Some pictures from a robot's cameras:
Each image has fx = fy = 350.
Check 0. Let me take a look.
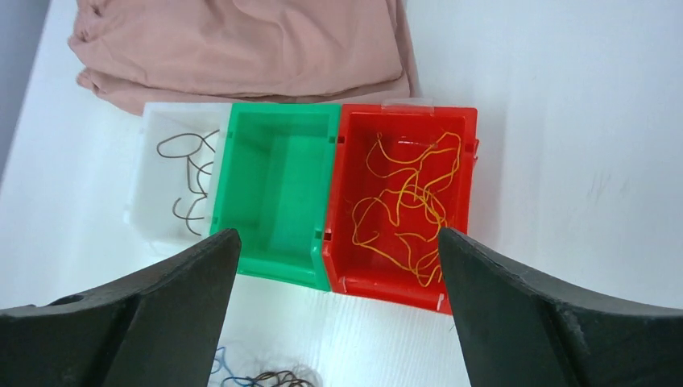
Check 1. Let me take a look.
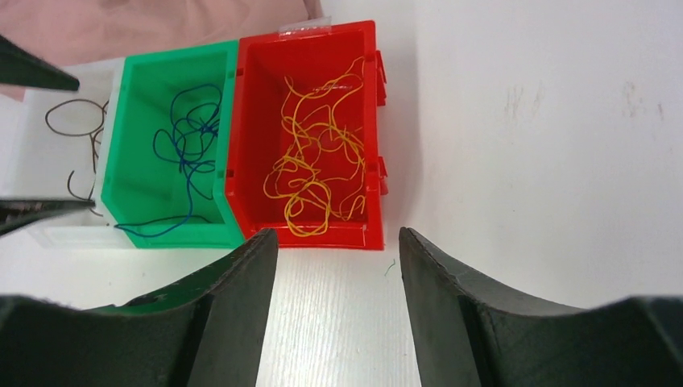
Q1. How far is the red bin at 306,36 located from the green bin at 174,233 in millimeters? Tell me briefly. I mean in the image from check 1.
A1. Straight line: 211 mm.

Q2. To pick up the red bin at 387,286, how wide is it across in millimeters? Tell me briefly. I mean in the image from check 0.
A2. Somewhere near 117 mm.

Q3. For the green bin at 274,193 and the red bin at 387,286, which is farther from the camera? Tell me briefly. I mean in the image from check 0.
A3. The green bin sits farther back.

